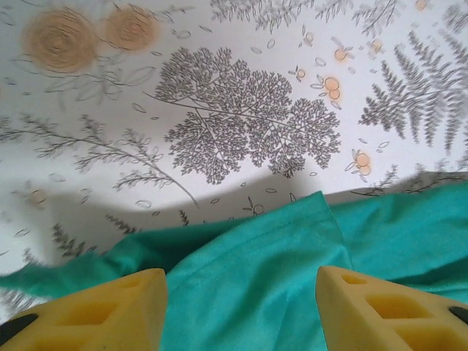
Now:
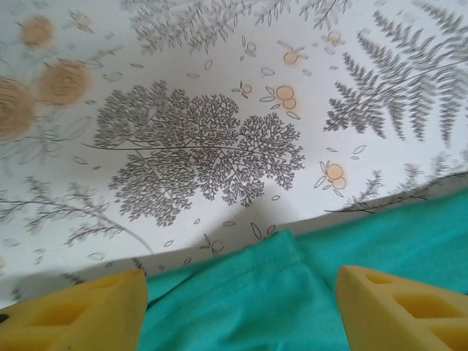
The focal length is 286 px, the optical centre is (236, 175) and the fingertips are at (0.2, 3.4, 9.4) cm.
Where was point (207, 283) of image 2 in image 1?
[240, 238]
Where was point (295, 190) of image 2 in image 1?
[329, 170]
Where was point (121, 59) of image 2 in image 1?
[191, 19]
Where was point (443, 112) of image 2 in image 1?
[448, 127]
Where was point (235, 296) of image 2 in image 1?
[268, 248]
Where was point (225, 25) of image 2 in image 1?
[289, 11]
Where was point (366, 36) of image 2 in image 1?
[401, 50]
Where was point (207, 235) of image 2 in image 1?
[250, 198]
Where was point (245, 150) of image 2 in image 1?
[293, 127]
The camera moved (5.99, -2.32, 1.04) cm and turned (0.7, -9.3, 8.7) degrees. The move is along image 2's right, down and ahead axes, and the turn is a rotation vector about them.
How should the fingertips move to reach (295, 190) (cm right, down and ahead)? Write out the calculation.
In image 1: (329, 170)
Lens distortion: small
With the camera's turn undone = (329, 170) rotated by (-0.7, 9.3, -8.7) degrees = (382, 155)
Shift in x = 382 - 295 = 87 px
Pixels from centre = 382 - 236 = 146 px
Depth = (focal length * move right - pixels from centre * move ahead) / shift = (286 * 5.99 - 146 * 1.04) / 87 = (1713.14 - 151.84) / 87 = 1561.3 / 87 = 17.9 cm
Right of the camera = (x - centre x) * depth / focal length = (295 - 236) * 17.9 / 286 = 3.7 cm
Down from the camera = (y - centre y) * depth / focal length = (190 - 175) * 17.9 / 286 = 0.9 cm
Offset = (right, down, depth) - fingertips = (3.7, 0.9, 17.9) - (0.2, 3.4, 9.4) = (3.5, -2.5, 8.5) cm
Is that point where the fingertips would close? no
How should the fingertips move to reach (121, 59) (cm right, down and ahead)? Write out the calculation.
In image 1: (191, 19)
Lens distortion: small
With the camera's turn undone = (191, 19) rotated by (-0.7, 9.3, -8.7) degrees = (216, 31)
Shift in x = 216 - 121 = 95 px
Pixels from centre = 216 - 236 = -20 px
Depth = (focal length * move right - pixels from centre * move ahead) / shift = (286 * 5.99 - (-20) * 1.04) / 95 = (1713.14 - (-20.8)) / 95 = 1733.94 / 95 = 18.3 cm
Right of the camera = (x - centre x) * depth / focal length = (121 - 236) * 18.3 / 286 = -7.4 cm
Down from the camera = (y - centre y) * depth / focal length = (59 - 175) * 18.3 / 286 = -7.4 cm
Offset = (right, down, depth) - fingertips = (-7.4, -7.4, 18.3) - (0.2, 3.4, 9.4) = (-7.6, -10.8, 8.9) cm
Is that point where the fingertips would close? no
